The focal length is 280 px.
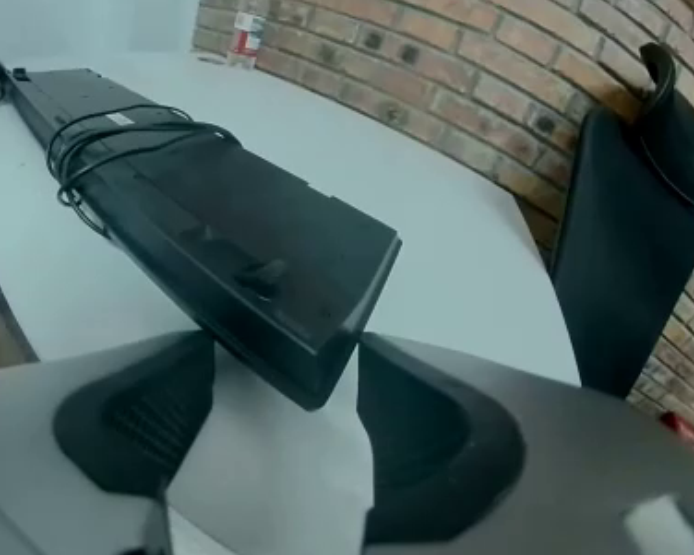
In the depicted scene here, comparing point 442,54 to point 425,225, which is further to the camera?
point 442,54

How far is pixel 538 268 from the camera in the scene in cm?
32.0

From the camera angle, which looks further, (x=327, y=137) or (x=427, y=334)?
(x=327, y=137)

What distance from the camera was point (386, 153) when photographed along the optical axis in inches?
15.15

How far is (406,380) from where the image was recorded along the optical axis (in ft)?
0.262

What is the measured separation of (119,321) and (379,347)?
0.105 meters

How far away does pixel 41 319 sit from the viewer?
7.8cm

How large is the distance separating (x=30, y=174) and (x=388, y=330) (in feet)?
0.834

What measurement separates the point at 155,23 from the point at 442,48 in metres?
0.675

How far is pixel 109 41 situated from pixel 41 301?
0.701 metres

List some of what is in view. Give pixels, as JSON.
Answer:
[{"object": "cord", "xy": [111, 148]}]

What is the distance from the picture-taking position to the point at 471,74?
1.367ft

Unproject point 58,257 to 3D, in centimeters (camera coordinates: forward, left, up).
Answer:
(9.4, 13.9, 0.0)

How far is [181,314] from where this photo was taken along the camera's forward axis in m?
0.110

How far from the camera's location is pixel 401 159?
1.283 feet

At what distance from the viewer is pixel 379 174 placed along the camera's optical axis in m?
0.319

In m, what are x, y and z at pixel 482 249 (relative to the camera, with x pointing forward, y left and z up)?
(0.289, -0.142, 0.024)

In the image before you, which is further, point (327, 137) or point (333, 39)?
point (333, 39)
